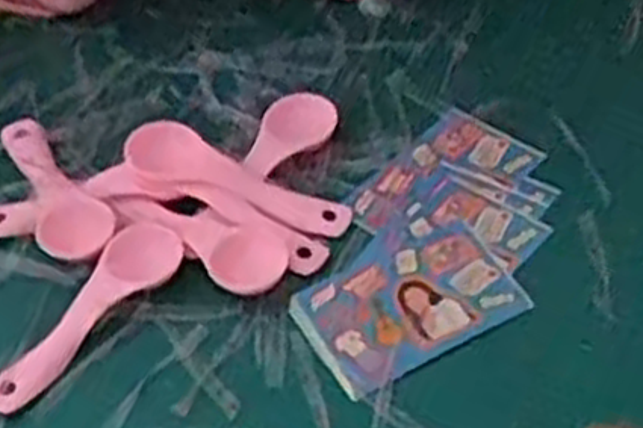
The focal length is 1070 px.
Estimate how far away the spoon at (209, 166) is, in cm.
51.6
